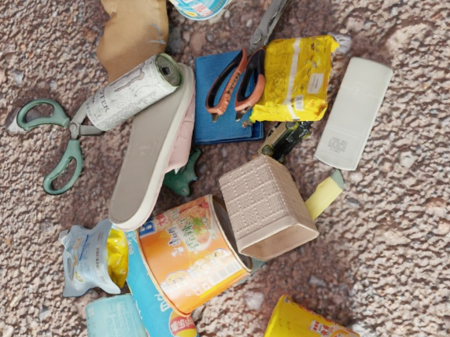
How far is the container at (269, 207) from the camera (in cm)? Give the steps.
Edge pixels: (240, 166), (284, 253)
Actual span across the line of sight ≈ 13.1 cm
Span in pixels = √((284 − 240)² + (253 − 166)²) = 97 px
Focal length ≈ 720 px
Distance from the camera = focal length × actual span / span in pixels = 720 × 13.1 / 97 = 97.2 cm
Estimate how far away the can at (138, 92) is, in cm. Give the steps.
Edge pixels: (89, 121), (177, 65)
Actual span across the line of sight ≈ 15.1 cm
Span in pixels = √((177 − 89)² + (121 − 65)²) = 104 px
Distance from the camera = focal length × actual span / span in pixels = 720 × 15.1 / 104 = 104.5 cm
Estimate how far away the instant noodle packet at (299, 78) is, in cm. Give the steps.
Edge pixels: (331, 36), (250, 119)
Actual span across the line of sight ≈ 15.8 cm
Span in pixels = √((331 − 250)² + (119 − 36)²) = 116 px
Distance from the camera = focal length × actual span / span in pixels = 720 × 15.8 / 116 = 98.1 cm
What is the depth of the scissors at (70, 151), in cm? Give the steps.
Edge pixels: (34, 99), (71, 188)
Actual span across the line of sight ≈ 15.7 cm
Span in pixels = √((71 − 34)² + (188 − 99)²) = 96 px
Distance from the camera = focal length × actual span / span in pixels = 720 × 15.7 / 96 = 117.8 cm
